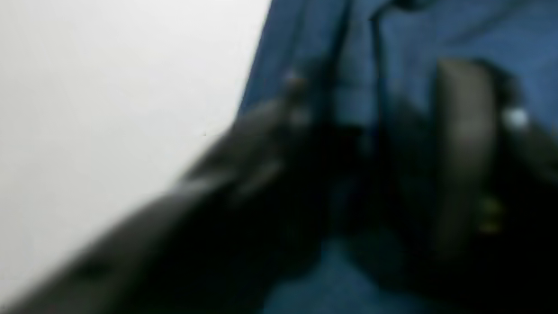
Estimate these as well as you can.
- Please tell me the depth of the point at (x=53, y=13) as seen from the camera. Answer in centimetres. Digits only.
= 11.4
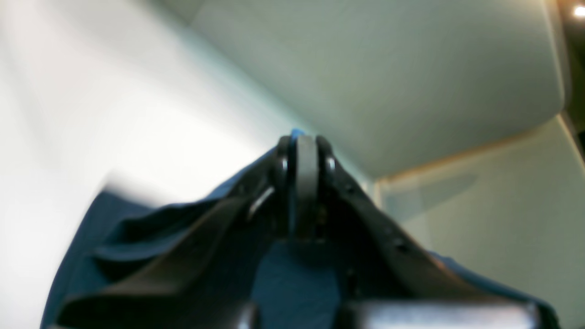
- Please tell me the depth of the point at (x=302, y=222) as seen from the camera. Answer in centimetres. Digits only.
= 10.1
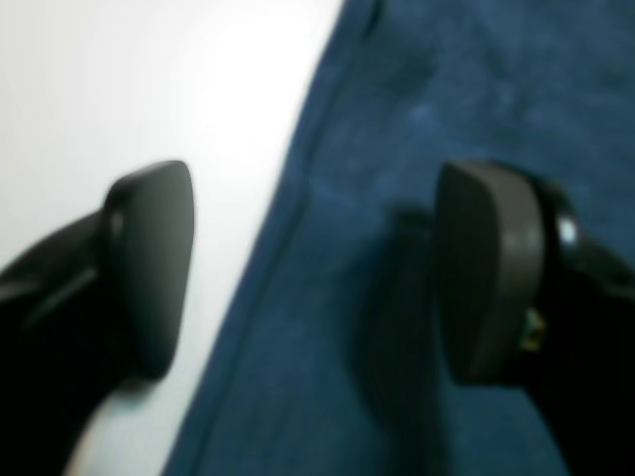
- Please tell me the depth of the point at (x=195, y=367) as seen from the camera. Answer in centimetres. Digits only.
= 12.5
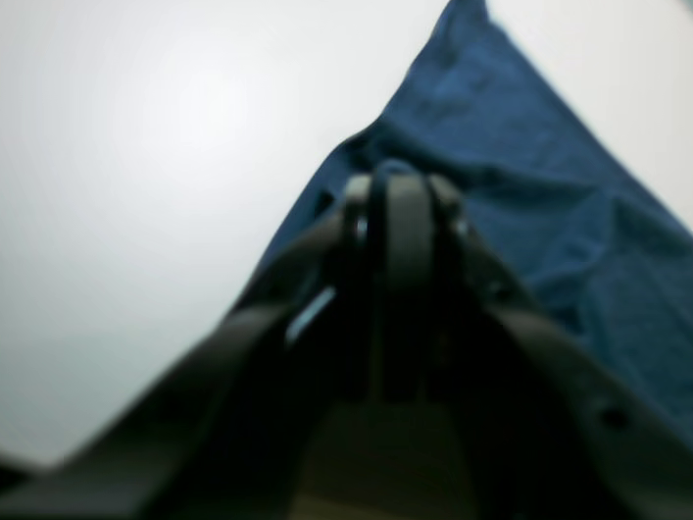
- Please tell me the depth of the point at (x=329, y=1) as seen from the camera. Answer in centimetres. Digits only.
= 33.1
